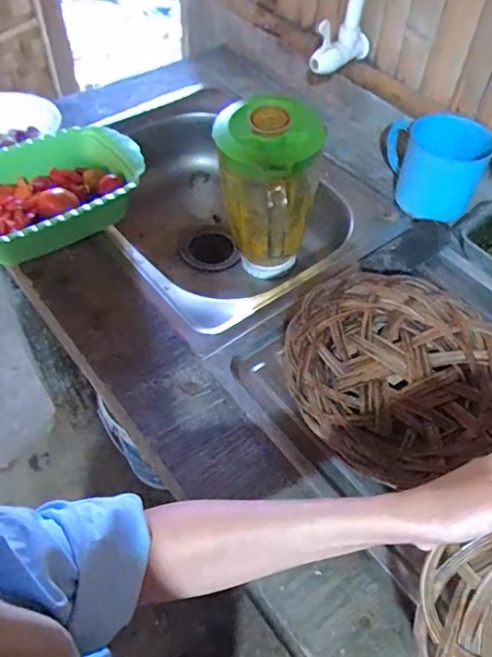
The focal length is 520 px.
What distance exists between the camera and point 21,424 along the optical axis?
5.191 ft

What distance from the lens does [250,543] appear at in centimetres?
35.9

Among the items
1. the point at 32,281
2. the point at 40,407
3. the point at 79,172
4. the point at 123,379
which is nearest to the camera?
the point at 123,379

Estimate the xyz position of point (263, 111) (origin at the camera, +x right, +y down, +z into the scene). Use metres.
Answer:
(0.023, -0.287, 0.686)

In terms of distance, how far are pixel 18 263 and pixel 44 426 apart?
1.01m

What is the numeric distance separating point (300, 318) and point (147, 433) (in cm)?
20.3

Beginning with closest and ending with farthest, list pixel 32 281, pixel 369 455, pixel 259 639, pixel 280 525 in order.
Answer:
pixel 280 525
pixel 369 455
pixel 32 281
pixel 259 639

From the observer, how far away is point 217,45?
1.08 m

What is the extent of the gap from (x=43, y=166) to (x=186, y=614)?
102.8 centimetres

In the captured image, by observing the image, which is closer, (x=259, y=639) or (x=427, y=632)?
(x=427, y=632)

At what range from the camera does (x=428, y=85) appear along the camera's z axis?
2.513 ft

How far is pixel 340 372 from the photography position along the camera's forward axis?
550 mm

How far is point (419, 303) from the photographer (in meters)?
0.61

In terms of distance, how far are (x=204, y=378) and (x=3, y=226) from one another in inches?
13.43

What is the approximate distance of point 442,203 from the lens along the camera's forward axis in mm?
748

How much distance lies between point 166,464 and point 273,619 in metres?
0.17

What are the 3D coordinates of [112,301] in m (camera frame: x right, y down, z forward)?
(-0.168, -0.034, 0.654)

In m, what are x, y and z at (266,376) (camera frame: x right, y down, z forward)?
(0.024, 0.056, 0.596)

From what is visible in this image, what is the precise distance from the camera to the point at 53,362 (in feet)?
4.04

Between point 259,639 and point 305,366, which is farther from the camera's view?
point 259,639

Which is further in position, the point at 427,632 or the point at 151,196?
the point at 151,196

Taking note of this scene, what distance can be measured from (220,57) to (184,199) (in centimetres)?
33.8

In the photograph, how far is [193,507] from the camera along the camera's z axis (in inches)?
14.85
